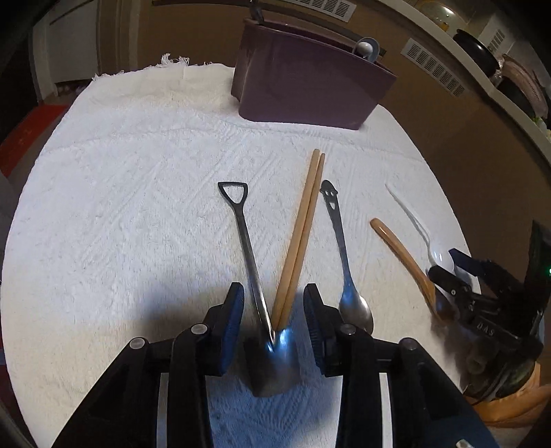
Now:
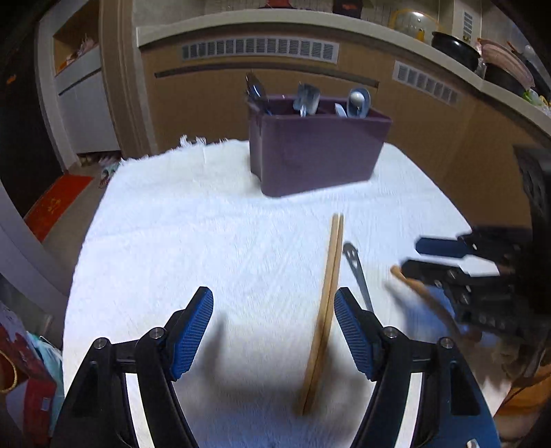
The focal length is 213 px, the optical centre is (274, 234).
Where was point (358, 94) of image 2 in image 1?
[367, 44]
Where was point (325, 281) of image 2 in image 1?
[298, 217]
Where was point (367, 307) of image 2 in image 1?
[341, 257]
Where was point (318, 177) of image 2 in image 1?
[304, 108]
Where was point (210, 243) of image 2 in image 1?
[168, 156]
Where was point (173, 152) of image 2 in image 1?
[151, 69]
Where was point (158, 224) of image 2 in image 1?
[116, 134]
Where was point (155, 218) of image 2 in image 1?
[114, 128]
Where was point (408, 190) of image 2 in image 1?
[396, 152]
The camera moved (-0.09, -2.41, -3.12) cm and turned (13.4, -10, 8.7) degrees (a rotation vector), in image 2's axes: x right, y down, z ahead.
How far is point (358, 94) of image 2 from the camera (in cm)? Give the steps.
Match in image 1: (367, 44)
Lens distortion: too large to triangulate
Depth ≈ 24.4 cm
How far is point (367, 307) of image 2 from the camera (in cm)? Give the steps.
Match in image 1: (341, 257)
Lens distortion: too large to triangulate
Depth ≈ 17.2 cm
